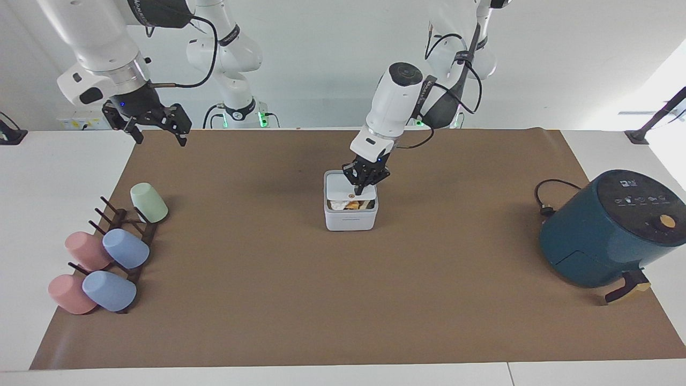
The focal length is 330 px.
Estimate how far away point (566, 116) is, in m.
2.087
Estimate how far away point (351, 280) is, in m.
0.903
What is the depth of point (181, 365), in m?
0.775
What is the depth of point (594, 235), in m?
0.780
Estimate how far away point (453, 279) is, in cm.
91.1
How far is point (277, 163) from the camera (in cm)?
114.3
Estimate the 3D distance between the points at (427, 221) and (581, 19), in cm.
139.3
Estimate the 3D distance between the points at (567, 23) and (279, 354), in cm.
191.1
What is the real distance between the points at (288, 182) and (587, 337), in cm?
93.8
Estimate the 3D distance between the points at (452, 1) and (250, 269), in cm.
82.6
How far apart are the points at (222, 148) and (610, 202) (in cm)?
114.3
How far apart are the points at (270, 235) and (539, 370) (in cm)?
77.2
